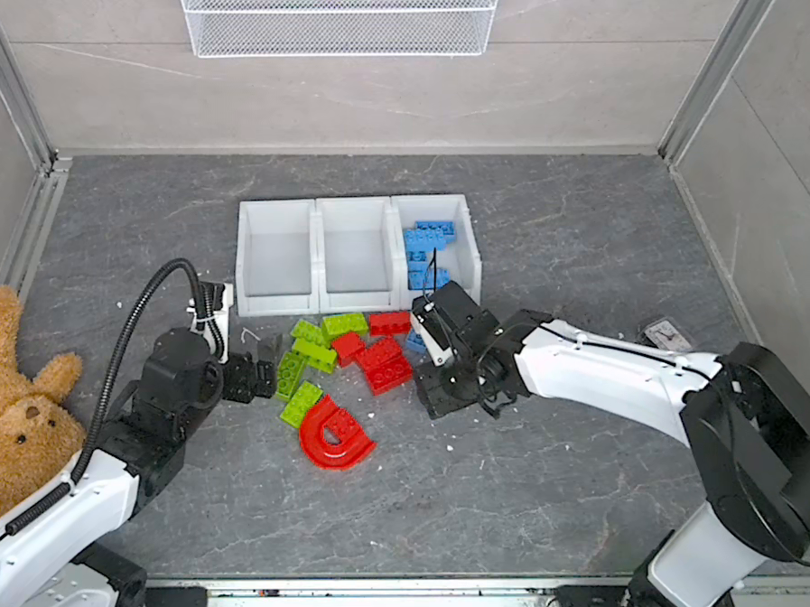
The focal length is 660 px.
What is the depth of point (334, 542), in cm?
80.7
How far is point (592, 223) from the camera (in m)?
1.137
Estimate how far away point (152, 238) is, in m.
1.114
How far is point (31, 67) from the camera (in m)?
1.120
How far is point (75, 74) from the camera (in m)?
1.132
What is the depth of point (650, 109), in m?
1.204
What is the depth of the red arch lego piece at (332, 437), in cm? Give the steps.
True span ~ 9.7 cm
Endpoints: (305, 411), (358, 463)
Span in the image = sqrt((358 - 305)**2 + (463 - 411)**2) = 74 px
Depth = focal length * true span / span in the image = 660 * 9.7 / 74 = 86.5 cm
